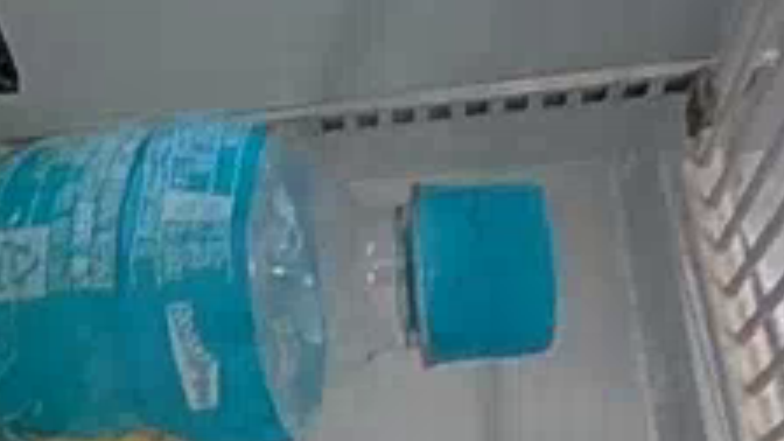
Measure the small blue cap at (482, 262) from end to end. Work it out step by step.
Physical size ≈ 2.7 cm
Edge pixels: (478, 187), (487, 355)
Apparent size = sqrt((487 - 478)^2 + (355 - 187)^2) = 168 px
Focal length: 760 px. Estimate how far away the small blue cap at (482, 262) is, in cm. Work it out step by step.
Distance = focal length * physical size / apparent size = 760 * 2.7 / 168 = 12.2 cm
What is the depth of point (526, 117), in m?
0.290
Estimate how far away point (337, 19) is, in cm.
25.6
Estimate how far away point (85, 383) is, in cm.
11.8
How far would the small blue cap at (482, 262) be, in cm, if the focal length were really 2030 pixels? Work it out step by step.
Distance = focal length * physical size / apparent size = 2030 * 2.7 / 168 = 32.6 cm
